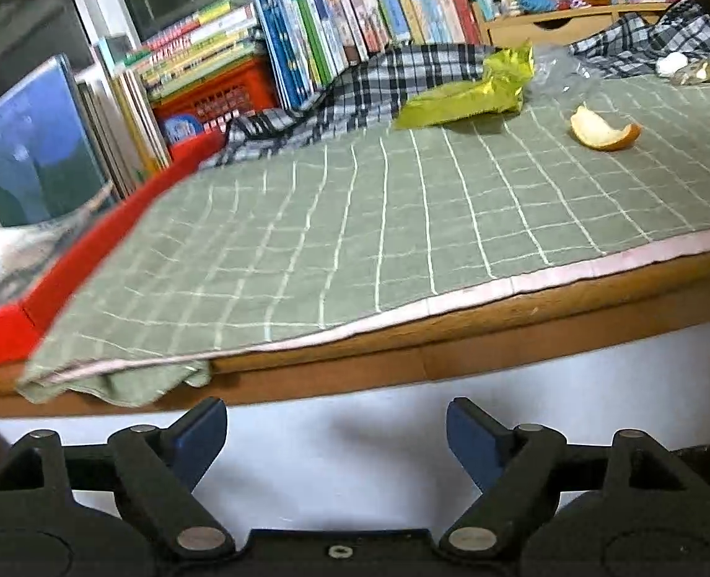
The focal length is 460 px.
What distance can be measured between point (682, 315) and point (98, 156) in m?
0.643

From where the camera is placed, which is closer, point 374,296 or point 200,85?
point 374,296

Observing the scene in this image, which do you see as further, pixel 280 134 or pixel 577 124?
pixel 280 134

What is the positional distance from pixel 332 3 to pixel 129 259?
0.571m

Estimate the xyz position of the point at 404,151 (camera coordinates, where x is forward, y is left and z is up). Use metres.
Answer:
(0.432, -0.048, 0.131)

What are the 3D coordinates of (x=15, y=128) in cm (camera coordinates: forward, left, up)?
(47.8, 45.8, 22.0)

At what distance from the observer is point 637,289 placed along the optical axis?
223 mm

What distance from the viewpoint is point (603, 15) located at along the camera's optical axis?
0.618 meters

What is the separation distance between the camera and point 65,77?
1.523 feet

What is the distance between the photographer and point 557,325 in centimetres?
25.7

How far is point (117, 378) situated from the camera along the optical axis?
29.2 centimetres

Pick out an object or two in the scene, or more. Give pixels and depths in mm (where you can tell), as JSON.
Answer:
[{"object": "clear plastic bag", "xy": [560, 67]}, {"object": "red box", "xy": [52, 287], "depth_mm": 357}, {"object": "red crate", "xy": [219, 95], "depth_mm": 732}, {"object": "plaid cloth", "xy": [343, 95], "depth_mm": 728}, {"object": "crumpled yellow-green wrapper", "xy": [470, 92], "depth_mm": 398}, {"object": "orange peel", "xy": [604, 129], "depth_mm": 329}]

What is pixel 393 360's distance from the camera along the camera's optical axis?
0.288 metres

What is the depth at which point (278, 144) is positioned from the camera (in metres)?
0.644

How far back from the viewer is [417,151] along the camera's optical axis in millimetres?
427

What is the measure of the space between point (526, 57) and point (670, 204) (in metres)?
0.247

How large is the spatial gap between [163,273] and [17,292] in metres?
0.187

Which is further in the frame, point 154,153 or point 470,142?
point 154,153
